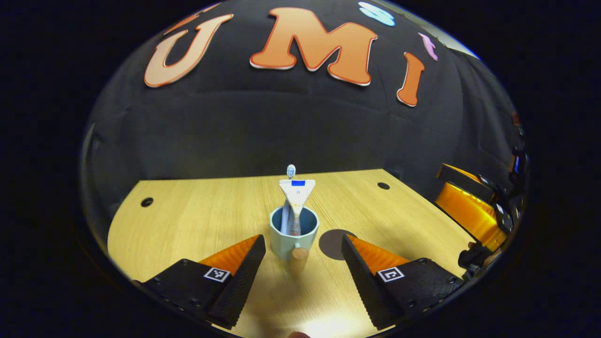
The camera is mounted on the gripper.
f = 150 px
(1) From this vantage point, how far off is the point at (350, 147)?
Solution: 561 mm.
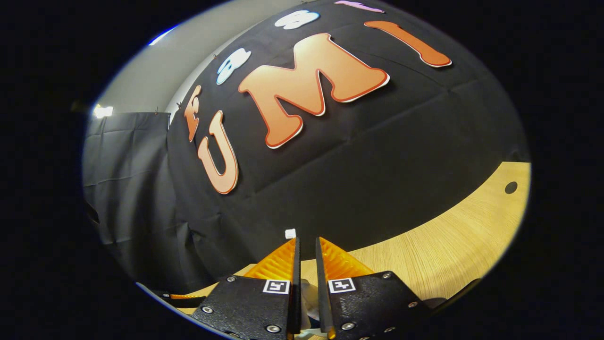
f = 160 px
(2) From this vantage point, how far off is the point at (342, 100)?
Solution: 270 mm.
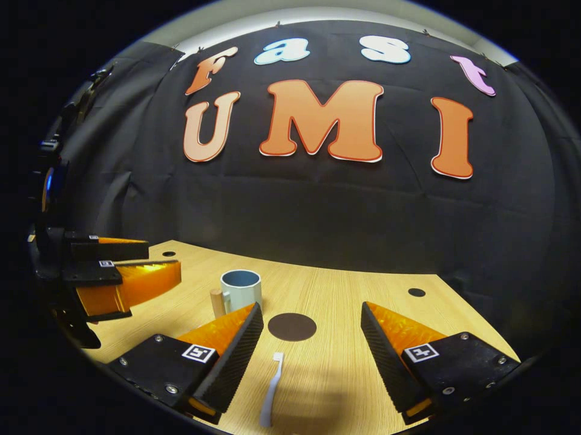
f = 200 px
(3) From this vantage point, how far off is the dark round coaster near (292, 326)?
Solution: 297 mm.
